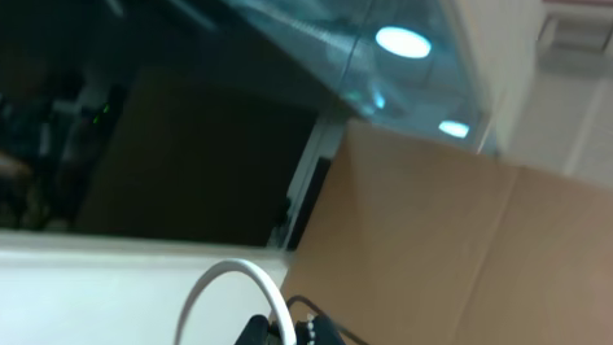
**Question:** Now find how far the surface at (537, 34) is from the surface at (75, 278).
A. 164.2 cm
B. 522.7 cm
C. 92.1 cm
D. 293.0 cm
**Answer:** D

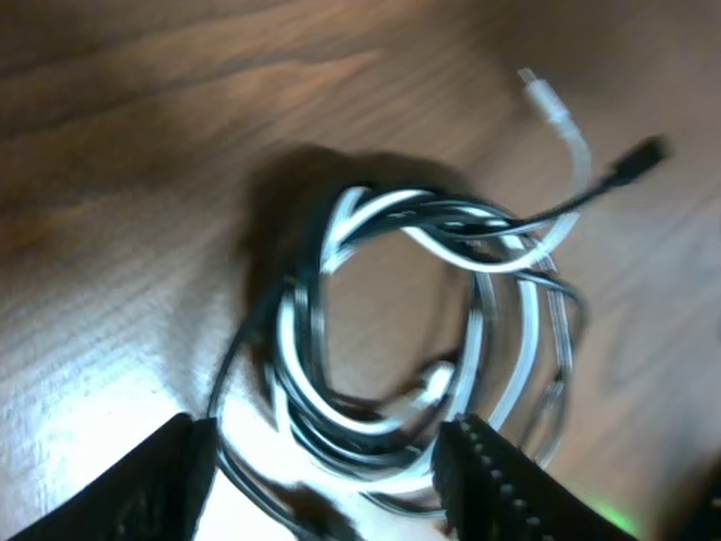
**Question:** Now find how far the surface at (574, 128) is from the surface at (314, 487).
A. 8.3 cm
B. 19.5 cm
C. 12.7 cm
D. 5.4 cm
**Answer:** B

